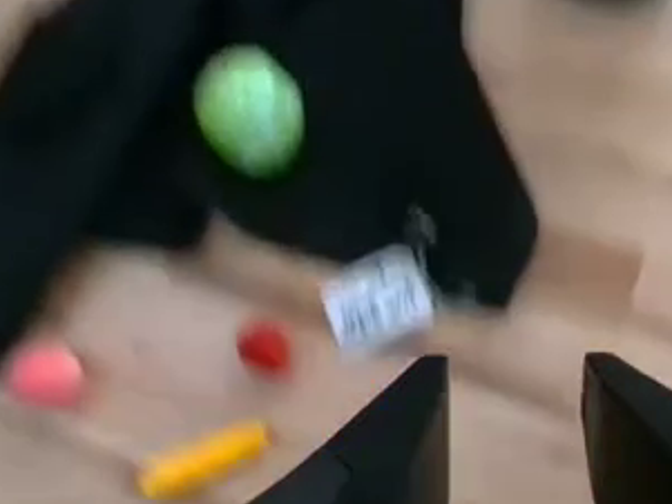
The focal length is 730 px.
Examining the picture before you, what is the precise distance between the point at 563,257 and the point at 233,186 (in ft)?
0.559

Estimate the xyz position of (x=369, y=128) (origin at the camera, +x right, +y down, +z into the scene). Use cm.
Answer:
(1.9, -6.3, 37.2)

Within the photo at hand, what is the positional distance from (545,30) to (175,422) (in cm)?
27.5

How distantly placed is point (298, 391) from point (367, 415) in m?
0.281

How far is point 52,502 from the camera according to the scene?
0.381m

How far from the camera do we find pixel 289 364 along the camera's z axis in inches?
14.25

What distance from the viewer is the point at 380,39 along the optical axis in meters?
0.379

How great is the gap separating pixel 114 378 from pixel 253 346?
0.278 ft

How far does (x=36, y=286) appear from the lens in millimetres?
402

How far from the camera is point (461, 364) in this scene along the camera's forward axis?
1.105ft

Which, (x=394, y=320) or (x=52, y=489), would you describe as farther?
(x=52, y=489)

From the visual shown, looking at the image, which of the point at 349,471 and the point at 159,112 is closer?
the point at 349,471

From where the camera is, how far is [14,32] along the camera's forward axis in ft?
1.545

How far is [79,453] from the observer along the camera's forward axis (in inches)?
15.13

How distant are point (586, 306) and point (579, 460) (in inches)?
2.77

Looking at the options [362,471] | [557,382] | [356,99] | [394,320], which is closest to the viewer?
[362,471]

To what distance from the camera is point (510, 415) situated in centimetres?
32.3

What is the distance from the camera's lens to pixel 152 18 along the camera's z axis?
1.318ft

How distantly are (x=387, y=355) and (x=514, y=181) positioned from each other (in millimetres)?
104

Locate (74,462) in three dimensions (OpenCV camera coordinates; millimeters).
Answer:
(-127, 105, 383)

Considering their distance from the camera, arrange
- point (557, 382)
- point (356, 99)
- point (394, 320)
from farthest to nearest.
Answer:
1. point (356, 99)
2. point (394, 320)
3. point (557, 382)

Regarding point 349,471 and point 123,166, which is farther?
point 123,166

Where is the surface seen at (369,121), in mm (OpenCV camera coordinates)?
(19, -67, 372)
